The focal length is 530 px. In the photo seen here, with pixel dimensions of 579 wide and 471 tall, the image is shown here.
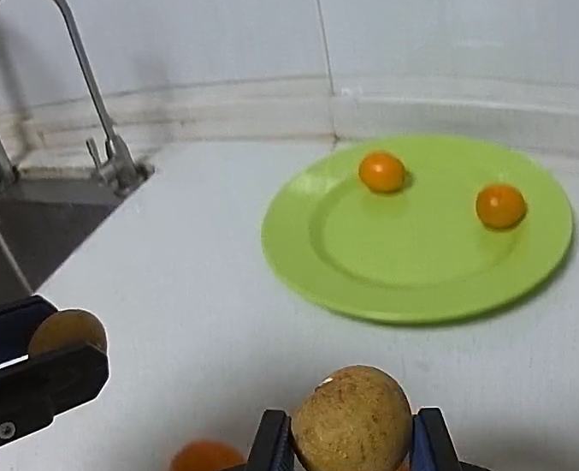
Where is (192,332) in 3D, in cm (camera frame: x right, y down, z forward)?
(-6.4, 6.2, 33.4)

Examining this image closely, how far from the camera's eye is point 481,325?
0.286 m

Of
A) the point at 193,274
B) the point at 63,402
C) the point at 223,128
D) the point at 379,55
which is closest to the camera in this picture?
the point at 63,402

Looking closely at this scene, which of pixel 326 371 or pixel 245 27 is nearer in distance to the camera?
pixel 326 371

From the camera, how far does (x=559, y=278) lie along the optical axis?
300 mm

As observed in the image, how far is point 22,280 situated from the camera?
45.7 centimetres

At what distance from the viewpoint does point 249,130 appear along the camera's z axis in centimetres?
55.0

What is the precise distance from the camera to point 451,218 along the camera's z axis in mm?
364

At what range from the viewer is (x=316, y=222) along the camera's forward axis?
1.267ft

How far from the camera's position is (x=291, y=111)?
0.516 meters

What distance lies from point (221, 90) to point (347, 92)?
0.143 meters

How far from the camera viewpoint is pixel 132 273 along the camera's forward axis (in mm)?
405

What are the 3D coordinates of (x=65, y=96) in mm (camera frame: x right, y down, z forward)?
(-309, -193, 660)

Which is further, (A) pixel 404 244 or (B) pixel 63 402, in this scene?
(A) pixel 404 244

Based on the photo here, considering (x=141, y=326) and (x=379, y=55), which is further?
(x=379, y=55)

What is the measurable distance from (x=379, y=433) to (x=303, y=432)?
0.016 meters

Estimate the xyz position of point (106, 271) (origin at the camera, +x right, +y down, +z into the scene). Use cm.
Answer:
(-15.1, 2.8, 41.6)

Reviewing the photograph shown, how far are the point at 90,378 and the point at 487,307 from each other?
0.702ft

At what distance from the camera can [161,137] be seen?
607 mm

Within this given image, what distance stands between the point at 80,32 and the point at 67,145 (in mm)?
167

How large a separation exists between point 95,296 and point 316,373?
0.200 meters

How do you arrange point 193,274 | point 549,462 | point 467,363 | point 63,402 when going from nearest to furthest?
1. point 63,402
2. point 549,462
3. point 467,363
4. point 193,274

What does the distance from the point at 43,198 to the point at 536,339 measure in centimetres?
57.0
